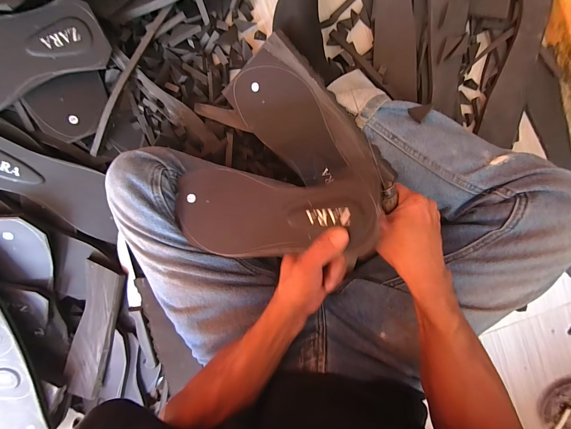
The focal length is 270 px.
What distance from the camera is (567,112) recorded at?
1.501 ft

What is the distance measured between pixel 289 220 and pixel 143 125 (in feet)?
0.977

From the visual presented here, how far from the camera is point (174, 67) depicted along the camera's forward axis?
0.422 metres

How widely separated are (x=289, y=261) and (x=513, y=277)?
268mm

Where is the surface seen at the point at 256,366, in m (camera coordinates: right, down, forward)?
(-0.032, 0.170, 0.306)

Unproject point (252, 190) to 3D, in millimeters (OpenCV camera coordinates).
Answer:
(-38, -28, 319)

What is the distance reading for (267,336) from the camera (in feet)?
1.017

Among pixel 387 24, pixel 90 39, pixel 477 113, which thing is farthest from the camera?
pixel 477 113

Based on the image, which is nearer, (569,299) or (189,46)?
(189,46)

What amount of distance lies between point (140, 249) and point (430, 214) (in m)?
0.350

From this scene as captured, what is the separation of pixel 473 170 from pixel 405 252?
6.25 inches

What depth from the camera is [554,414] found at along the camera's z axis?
0.543 meters

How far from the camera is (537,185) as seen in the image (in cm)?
31.0

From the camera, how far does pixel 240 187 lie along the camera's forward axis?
32.6cm

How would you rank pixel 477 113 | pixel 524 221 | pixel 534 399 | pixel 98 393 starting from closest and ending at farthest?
pixel 524 221 → pixel 477 113 → pixel 98 393 → pixel 534 399

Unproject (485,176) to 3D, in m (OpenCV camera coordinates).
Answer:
(0.247, -0.047, 0.337)

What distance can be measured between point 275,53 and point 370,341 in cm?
41.0

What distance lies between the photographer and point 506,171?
1.099 feet

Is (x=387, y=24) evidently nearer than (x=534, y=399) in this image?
Yes

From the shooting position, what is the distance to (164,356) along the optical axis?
0.499m

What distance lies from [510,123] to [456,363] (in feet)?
1.278

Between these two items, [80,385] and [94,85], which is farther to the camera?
[80,385]

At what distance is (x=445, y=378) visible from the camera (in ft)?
0.909
